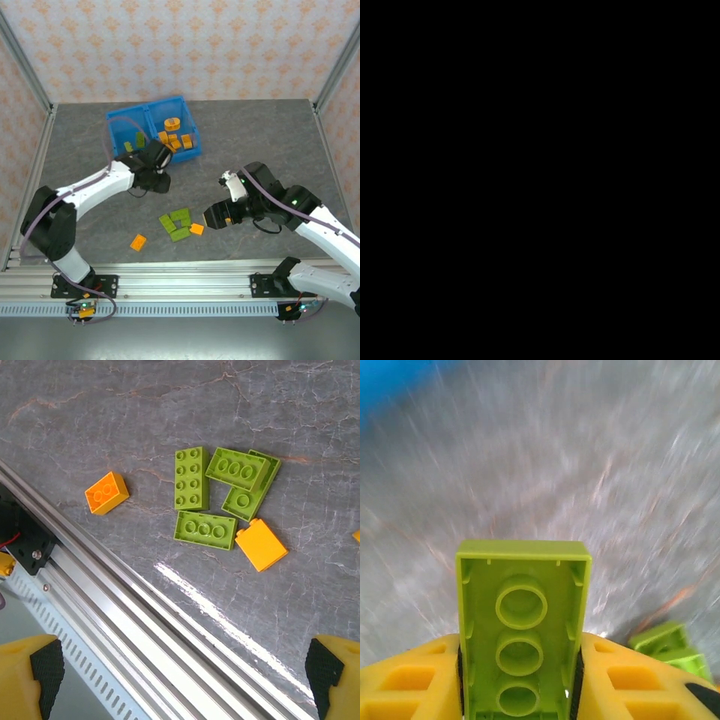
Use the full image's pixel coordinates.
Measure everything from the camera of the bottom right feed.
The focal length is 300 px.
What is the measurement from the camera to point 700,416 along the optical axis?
7.39 inches

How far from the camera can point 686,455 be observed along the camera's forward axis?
18.8cm

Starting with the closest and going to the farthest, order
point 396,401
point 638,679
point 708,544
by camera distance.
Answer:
point 638,679, point 396,401, point 708,544

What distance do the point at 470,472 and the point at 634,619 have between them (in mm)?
135

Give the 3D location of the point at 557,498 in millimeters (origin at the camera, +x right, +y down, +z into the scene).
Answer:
(10, -25, 176)

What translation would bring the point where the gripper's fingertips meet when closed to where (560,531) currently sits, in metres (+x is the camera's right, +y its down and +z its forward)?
(0.019, -0.040, 0.085)

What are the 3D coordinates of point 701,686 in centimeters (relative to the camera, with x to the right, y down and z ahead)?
(3.4, 3.1, 6.4)

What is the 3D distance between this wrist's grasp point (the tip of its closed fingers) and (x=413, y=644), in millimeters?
105

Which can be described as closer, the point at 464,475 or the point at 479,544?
the point at 479,544

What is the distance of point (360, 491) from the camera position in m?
0.16

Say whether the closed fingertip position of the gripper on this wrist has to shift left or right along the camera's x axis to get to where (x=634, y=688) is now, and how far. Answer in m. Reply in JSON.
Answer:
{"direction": "right", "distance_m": 0.030}

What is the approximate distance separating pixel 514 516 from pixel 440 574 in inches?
2.19

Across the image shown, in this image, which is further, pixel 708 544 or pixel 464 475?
pixel 708 544

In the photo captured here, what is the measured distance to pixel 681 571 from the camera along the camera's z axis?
0.636 ft

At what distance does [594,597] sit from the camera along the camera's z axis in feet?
0.61

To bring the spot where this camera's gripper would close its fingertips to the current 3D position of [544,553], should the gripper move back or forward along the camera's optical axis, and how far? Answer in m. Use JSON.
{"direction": "back", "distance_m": 0.020}

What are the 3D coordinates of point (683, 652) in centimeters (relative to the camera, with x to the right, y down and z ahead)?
(7.9, 6.3, 17.0)

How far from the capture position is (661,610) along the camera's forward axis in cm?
19.4

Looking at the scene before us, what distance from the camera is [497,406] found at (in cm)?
16.6

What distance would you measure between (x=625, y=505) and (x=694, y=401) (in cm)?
7.5

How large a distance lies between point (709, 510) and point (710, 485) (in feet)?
0.05

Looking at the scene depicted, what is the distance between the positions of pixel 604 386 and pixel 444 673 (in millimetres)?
174

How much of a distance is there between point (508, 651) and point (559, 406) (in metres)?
0.14

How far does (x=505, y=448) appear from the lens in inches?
6.65

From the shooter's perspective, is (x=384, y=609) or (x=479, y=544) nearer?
(x=479, y=544)

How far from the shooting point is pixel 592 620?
0.19m

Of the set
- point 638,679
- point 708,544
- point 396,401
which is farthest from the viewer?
point 708,544
